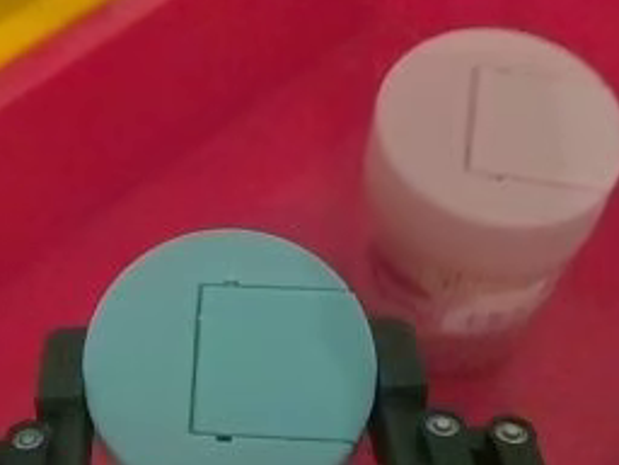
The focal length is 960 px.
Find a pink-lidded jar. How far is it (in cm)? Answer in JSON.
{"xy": [499, 146], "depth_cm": 18.9}
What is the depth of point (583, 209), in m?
0.181
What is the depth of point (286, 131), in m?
0.292
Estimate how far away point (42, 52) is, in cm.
22.6
